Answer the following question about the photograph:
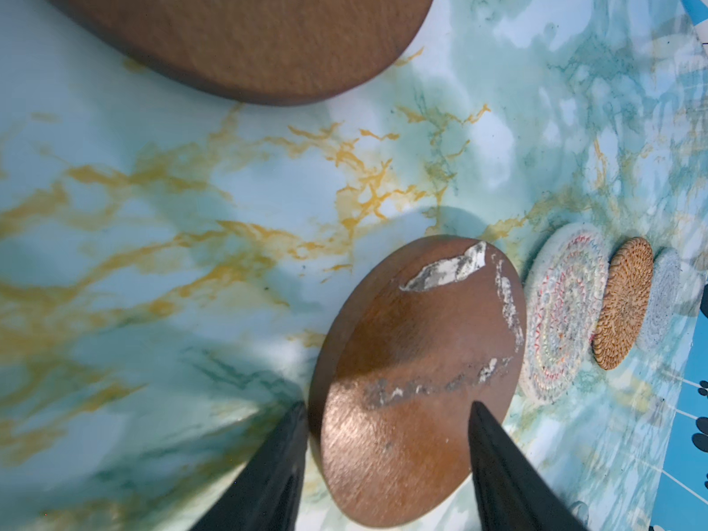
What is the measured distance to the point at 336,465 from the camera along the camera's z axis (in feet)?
0.312

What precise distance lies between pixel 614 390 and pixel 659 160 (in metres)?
0.204

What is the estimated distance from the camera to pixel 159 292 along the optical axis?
0.074m

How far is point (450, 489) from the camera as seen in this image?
0.128m

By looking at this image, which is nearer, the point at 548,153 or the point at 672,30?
the point at 548,153

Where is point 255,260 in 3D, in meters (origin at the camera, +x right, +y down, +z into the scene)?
(-0.026, -0.002, 0.083)

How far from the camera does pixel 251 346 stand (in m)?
0.087

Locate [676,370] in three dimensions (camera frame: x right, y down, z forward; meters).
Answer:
(0.489, 0.151, 0.410)

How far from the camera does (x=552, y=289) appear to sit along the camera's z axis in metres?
0.159

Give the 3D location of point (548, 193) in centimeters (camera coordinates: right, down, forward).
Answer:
(10.7, -3.7, 15.1)

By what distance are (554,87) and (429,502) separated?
186mm

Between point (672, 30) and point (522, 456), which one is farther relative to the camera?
point (672, 30)

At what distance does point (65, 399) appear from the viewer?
0.071m

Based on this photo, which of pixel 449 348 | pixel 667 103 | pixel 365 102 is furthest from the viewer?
pixel 667 103

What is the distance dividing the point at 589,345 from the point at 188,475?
24.1 cm

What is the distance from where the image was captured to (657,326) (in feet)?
0.940

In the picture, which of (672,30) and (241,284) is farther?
(672,30)

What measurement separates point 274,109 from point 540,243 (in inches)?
5.92

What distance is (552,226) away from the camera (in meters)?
0.160

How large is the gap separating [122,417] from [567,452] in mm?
298

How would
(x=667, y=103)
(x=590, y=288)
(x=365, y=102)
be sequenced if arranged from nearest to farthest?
(x=365, y=102) < (x=590, y=288) < (x=667, y=103)

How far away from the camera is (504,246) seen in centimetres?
14.1

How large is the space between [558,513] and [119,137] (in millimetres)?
112
